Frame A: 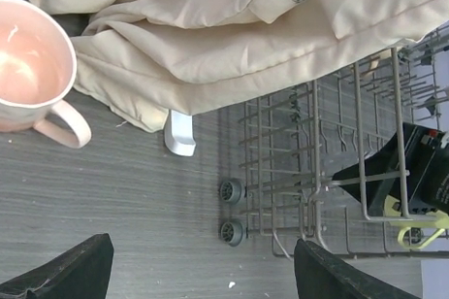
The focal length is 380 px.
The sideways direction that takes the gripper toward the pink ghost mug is left.
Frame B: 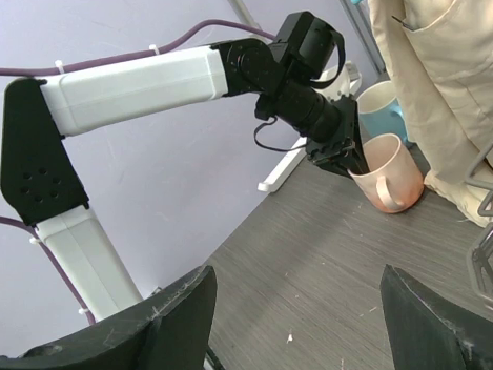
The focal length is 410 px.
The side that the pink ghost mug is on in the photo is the right.
